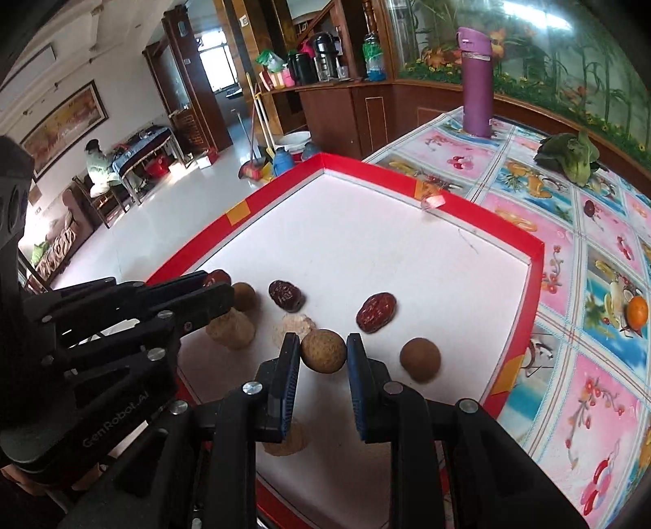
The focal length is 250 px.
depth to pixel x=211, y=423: 6 centimetres
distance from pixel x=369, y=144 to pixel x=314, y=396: 153 centimetres
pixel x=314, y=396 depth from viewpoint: 14 centimetres
